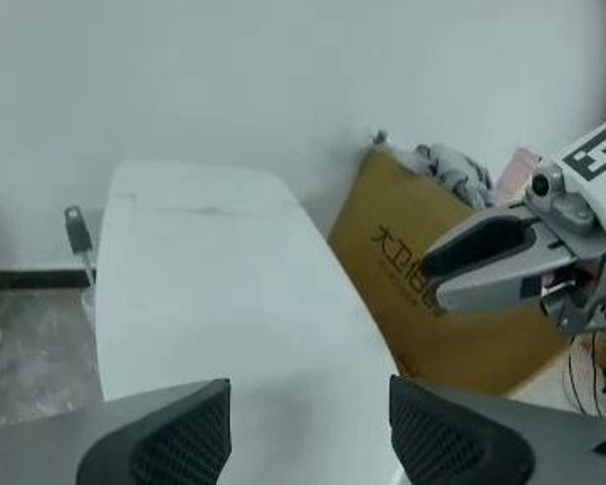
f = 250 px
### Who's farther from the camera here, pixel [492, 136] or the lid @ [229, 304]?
Pixel [492, 136].

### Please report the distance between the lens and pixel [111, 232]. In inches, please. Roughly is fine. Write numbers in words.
Thirteen inches.

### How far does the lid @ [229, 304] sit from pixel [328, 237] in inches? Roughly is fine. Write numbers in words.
Thirty-two inches.

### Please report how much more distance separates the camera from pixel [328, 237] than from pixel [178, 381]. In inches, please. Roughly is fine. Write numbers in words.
Thirty-four inches.

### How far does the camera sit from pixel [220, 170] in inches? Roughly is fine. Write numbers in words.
Twenty-four inches.

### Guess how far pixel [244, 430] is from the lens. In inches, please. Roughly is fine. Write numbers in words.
Eight inches.

